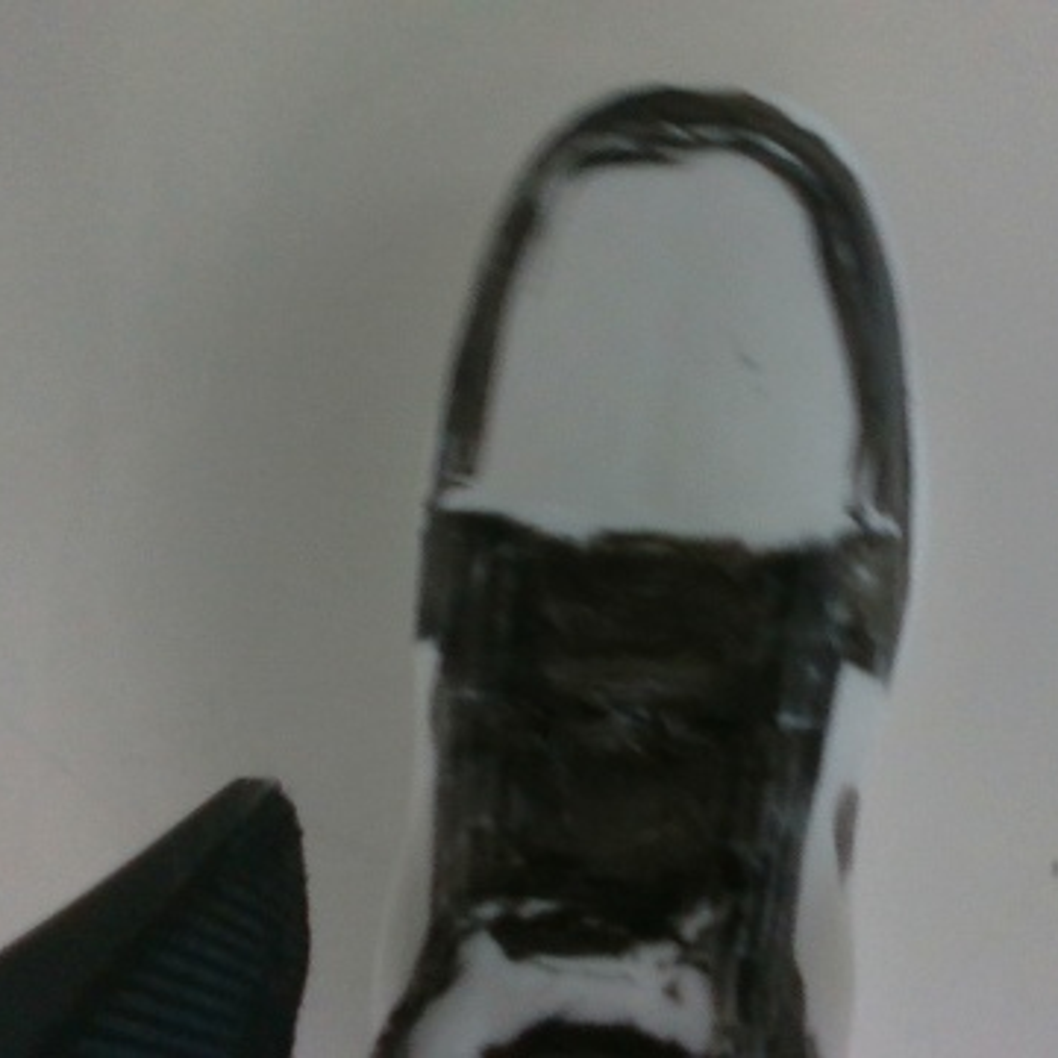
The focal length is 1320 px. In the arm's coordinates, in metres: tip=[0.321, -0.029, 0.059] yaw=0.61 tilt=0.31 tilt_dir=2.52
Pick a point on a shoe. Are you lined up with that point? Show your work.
Shoe: at (671, 504)
Where the gripper would land: (688, 894)
Offset right in the image ≈ -0.001 m
Offset up in the image ≈ 0.035 m
Image right, in the arm's axes = (cos(yaw), sin(yaw)) = (cos(0.61), sin(0.61)) = (0.820, 0.573)
Image up, in the arm's axes = (-sin(yaw), cos(yaw)) = (-0.573, 0.820)
Move = offset right * image right + offset up * image up = -0.001 * (0.820, 0.573) + 0.035 * (-0.573, 0.820) = (-0.021, 0.028) m
New position = tip + move = (0.321, -0.029) + (-0.021, 0.028) = (0.300, -0.001) m
Length of the move = sqrt((-0.021)^2 + 0.028^2) = 0.035 m
Lined up (within 0.02 m)? 0.035 >= 0.02, so no
